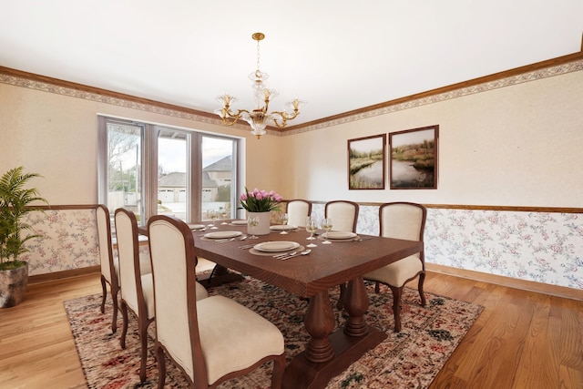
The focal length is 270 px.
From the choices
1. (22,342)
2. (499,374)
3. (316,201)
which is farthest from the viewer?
(316,201)

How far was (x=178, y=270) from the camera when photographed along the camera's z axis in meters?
1.03

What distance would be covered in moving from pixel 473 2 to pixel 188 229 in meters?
2.38

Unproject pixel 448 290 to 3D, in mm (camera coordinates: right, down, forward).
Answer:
(1663, 1012, 2822)

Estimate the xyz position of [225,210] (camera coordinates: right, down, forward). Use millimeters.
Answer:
(-1138, 282, 4594)

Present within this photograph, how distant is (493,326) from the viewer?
2051 millimetres

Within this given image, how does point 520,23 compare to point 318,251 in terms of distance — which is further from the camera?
point 520,23

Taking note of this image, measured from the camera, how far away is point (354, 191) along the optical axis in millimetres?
4324

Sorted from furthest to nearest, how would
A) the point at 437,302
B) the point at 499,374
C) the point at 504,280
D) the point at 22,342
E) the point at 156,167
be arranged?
the point at 156,167 > the point at 504,280 > the point at 437,302 > the point at 22,342 > the point at 499,374

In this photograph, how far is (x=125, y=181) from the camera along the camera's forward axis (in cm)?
374

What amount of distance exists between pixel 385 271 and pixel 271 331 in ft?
3.77

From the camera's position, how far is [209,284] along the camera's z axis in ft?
9.78

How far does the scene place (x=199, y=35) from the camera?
225cm

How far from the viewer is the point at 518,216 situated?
9.43ft

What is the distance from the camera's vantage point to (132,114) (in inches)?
143

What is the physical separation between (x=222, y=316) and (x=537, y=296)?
312 cm

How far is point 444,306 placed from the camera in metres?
2.39

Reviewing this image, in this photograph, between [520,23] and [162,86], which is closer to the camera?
[520,23]

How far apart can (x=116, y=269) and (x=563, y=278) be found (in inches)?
160

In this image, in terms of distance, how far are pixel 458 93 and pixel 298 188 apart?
2.96 metres

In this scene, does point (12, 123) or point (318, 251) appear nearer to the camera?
point (318, 251)

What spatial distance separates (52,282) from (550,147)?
220 inches

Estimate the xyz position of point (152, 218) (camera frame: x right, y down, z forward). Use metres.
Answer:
(-0.58, 0.10, 1.12)
